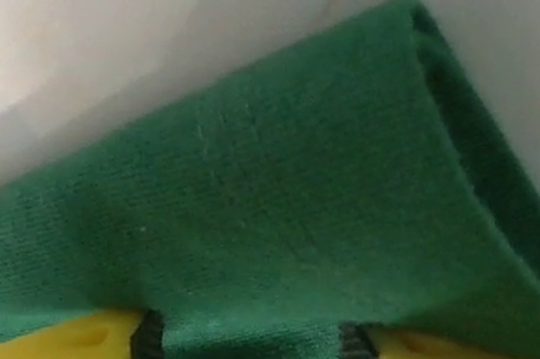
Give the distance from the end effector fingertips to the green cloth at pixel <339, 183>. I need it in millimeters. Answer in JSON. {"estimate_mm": 36}
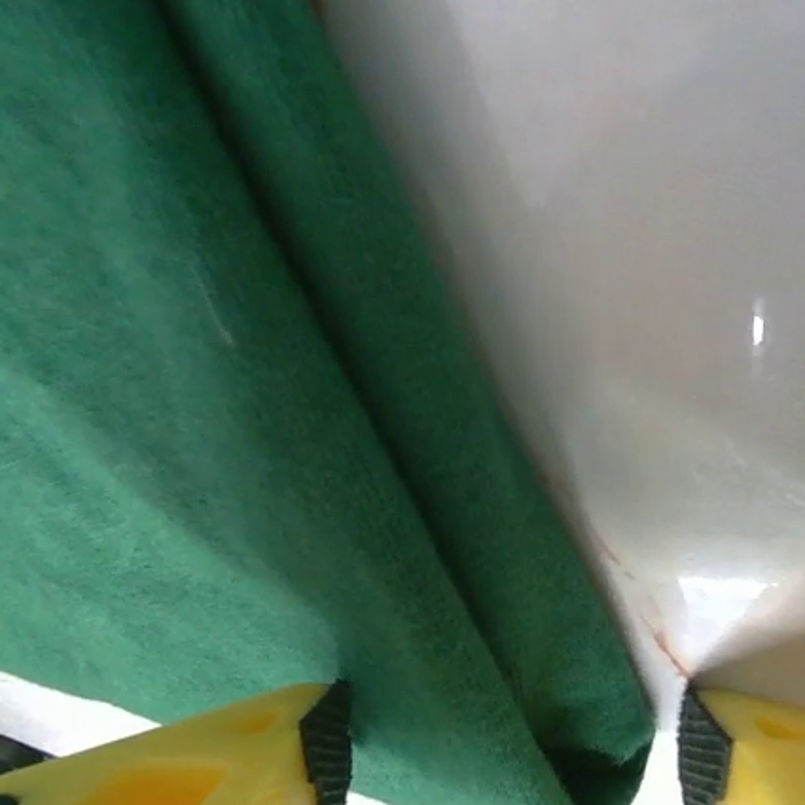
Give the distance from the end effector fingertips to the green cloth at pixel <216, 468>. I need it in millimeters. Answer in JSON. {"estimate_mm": 48}
